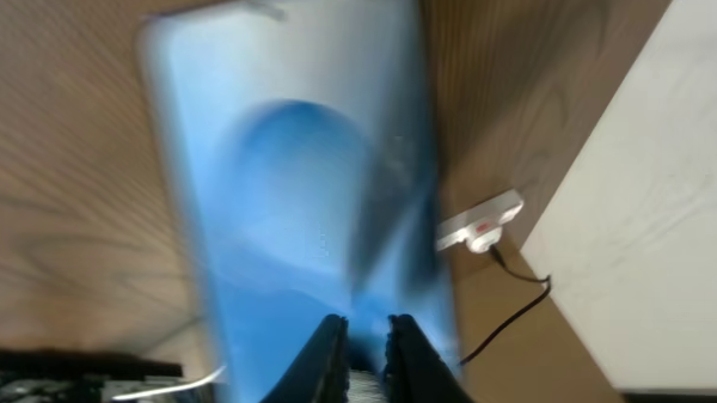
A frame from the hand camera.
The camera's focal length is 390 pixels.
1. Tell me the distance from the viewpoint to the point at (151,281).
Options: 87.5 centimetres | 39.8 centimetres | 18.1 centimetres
39.8 centimetres
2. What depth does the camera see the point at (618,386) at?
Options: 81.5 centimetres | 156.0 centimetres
81.5 centimetres
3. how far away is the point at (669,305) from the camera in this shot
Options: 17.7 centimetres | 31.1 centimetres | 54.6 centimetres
54.6 centimetres
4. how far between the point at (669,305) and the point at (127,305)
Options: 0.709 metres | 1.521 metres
0.709 metres
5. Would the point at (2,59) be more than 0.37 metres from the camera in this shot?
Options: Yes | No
No
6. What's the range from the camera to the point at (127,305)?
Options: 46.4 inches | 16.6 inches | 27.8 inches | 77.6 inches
16.6 inches
